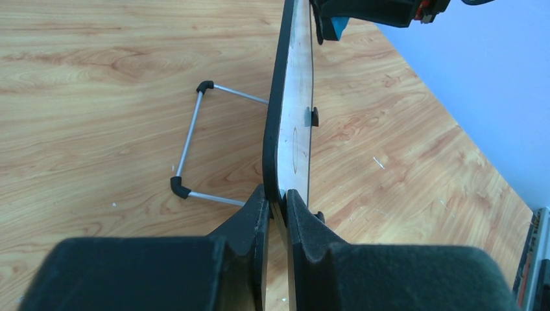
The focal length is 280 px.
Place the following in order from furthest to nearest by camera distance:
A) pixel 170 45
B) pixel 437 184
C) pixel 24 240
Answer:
pixel 437 184, pixel 170 45, pixel 24 240

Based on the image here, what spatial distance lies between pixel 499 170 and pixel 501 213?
243mm

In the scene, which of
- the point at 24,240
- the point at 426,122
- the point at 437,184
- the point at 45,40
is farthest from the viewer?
the point at 426,122

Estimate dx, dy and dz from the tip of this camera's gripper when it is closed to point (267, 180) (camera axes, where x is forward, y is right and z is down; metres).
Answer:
(-0.040, -0.004, -0.010)

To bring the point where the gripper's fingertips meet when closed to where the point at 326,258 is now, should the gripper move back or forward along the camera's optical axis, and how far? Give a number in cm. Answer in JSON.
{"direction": "back", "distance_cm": 11.4}

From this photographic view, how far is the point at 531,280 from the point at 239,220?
641mm

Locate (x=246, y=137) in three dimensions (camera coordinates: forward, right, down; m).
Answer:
(0.354, -0.042, -0.026)

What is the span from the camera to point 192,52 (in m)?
0.382

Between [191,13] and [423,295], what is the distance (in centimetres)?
48.1

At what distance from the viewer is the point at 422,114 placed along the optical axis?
0.623 m

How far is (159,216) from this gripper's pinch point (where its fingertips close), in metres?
0.161

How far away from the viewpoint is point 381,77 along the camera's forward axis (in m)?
0.616

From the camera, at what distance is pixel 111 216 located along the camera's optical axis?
0.790 feet

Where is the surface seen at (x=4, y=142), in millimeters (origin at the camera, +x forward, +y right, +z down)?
(230, -229, -13)

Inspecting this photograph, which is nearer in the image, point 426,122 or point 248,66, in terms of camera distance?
point 248,66

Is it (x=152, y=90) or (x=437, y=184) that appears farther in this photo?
(x=437, y=184)

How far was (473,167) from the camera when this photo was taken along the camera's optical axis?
0.613 metres

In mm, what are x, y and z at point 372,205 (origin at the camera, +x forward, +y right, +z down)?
(401, 133, 68)

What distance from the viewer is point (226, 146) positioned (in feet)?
1.095

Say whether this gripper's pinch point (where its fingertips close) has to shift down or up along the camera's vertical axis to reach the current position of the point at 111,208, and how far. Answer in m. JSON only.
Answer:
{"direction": "down", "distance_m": 0.025}

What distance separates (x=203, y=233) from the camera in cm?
27.1

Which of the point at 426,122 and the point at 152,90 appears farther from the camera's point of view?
the point at 426,122

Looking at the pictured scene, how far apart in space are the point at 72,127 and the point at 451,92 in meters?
0.857

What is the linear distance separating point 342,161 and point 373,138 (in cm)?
10.6

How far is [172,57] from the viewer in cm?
36.2

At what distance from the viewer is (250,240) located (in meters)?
0.077

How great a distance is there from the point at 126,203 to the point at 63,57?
0.176 meters
